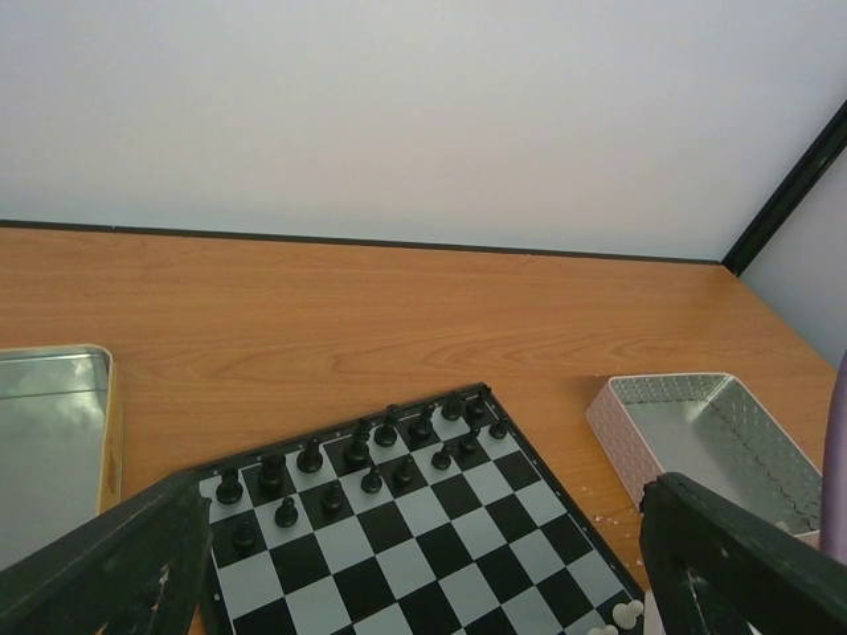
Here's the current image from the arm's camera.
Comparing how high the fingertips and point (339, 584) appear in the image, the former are higher.
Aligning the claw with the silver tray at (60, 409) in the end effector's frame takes 27.2 centimeters left and 14.9 centimeters down.
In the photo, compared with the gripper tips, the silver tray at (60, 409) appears higher.
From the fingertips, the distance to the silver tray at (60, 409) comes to 39.4 centimeters.
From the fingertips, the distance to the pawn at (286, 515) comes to 28.2 centimeters.
